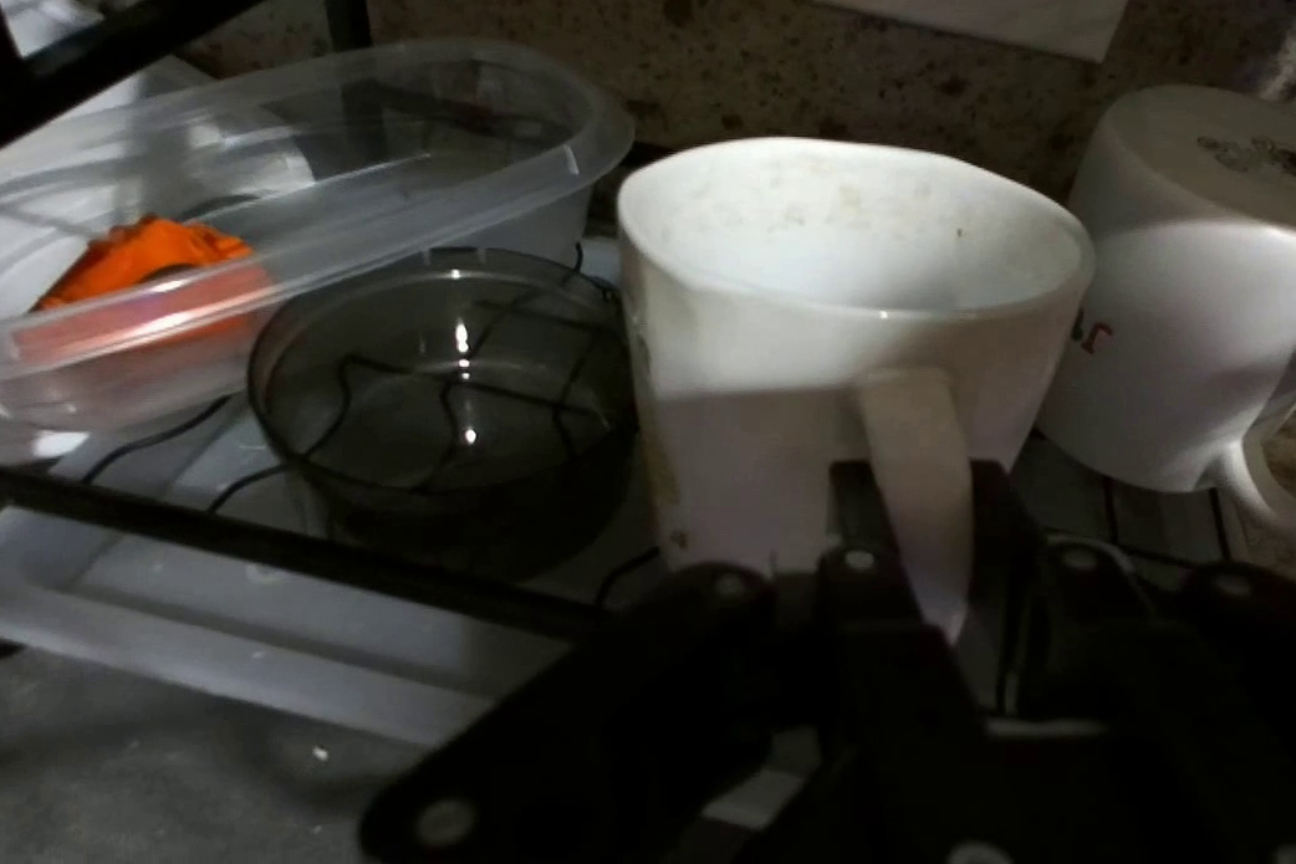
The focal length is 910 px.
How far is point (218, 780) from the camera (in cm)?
25.1
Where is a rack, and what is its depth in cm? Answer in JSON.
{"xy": [19, 91], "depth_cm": 23.8}
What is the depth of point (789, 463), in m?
0.17
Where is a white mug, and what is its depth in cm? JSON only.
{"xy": [1256, 219], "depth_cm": 24.3}
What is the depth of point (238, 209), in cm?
37.2
